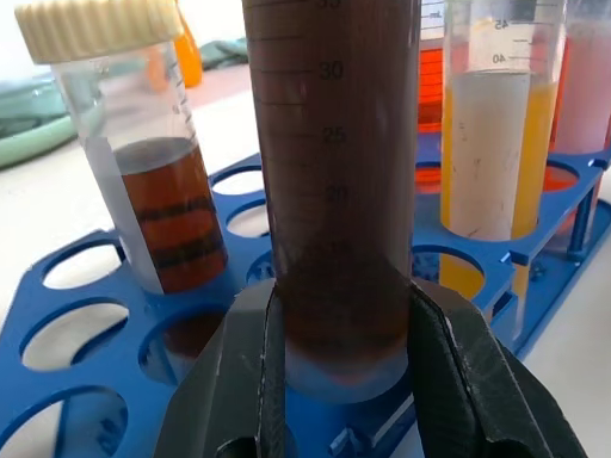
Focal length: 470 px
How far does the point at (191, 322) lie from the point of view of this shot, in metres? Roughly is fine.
0.13
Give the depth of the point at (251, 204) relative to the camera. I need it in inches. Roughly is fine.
7
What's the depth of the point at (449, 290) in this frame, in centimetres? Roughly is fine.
9
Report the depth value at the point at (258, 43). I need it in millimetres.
71
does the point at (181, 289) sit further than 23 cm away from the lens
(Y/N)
N
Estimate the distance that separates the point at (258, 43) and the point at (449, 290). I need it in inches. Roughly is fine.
2
